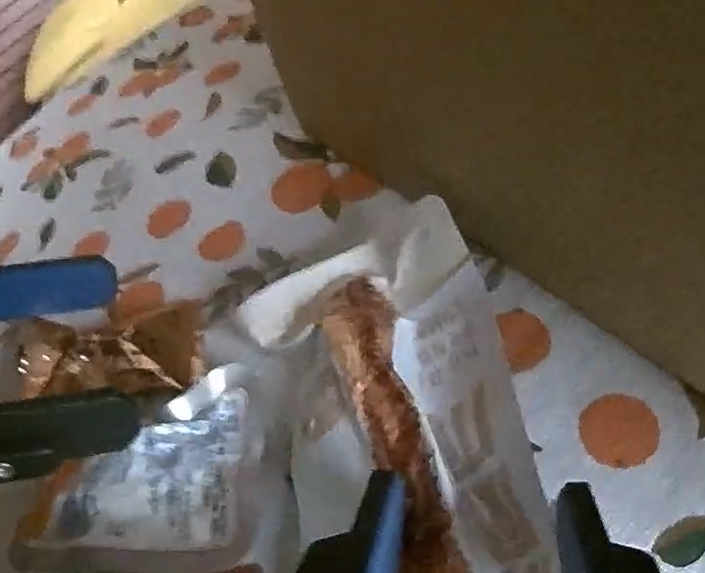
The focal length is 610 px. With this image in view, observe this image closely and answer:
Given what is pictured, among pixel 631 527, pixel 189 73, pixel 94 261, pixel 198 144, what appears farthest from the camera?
pixel 189 73

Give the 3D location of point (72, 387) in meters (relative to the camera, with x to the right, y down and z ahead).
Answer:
(-0.088, 0.029, 0.172)

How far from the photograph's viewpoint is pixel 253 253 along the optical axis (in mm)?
209

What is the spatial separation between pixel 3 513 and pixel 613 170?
21.0cm

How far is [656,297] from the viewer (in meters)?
0.122

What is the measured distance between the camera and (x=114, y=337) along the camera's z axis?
0.591 ft

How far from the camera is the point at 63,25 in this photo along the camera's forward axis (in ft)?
1.770

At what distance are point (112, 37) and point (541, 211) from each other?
0.554 metres

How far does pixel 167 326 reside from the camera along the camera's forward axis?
19.4 cm

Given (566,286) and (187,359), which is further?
(187,359)

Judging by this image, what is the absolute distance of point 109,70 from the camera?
0.354m

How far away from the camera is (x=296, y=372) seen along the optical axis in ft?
0.511

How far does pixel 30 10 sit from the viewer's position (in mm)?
634

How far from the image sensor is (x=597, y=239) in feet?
0.414

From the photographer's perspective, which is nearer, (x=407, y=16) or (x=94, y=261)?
(x=407, y=16)

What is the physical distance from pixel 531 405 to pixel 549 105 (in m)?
0.077

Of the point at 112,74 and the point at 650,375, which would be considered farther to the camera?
the point at 112,74

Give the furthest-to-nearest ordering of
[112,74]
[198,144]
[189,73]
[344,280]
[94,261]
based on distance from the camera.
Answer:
[112,74]
[189,73]
[198,144]
[94,261]
[344,280]

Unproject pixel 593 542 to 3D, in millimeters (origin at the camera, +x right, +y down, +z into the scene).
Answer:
(37, 40, 84)

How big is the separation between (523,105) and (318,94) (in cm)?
10.1

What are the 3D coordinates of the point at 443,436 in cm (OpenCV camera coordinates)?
(2.0, 3.3, 13.1)

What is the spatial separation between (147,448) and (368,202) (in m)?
0.110

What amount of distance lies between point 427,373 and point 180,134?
0.625ft
